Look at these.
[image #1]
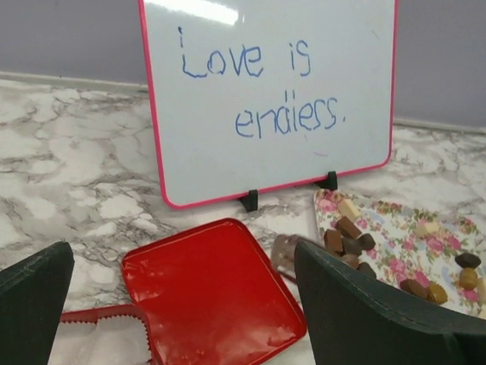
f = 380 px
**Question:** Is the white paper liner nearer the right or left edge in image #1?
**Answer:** left

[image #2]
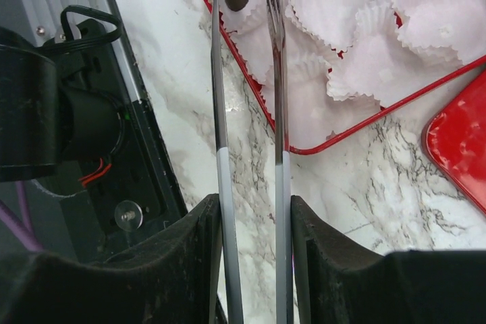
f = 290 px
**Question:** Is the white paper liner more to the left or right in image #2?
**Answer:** right

